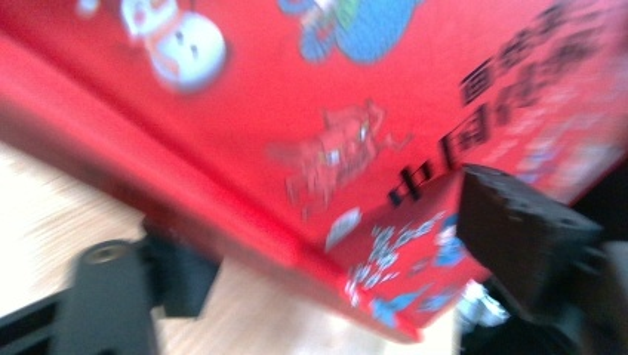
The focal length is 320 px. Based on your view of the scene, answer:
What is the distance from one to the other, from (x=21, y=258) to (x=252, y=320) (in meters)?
0.132

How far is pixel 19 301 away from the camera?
15.6cm

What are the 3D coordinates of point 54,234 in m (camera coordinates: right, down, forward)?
(-0.147, 0.033, 0.181)

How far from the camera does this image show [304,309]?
0.235 meters

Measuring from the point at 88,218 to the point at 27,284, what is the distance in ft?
0.154

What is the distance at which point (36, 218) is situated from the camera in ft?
0.593

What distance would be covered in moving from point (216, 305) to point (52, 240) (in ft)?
0.334

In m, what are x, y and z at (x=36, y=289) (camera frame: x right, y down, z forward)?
(-0.141, 0.057, 0.162)

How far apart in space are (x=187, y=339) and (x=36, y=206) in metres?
0.117

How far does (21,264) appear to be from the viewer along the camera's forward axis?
16.5cm

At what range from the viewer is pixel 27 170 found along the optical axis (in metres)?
0.193

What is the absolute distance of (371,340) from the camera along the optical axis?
10.10 inches

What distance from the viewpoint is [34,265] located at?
0.550 feet

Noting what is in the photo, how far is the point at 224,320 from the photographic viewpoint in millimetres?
206

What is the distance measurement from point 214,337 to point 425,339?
0.206 metres

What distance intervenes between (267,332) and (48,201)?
0.516ft

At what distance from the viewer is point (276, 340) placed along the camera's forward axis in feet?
0.696

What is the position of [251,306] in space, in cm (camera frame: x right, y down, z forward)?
(-4.2, 8.9, 21.7)
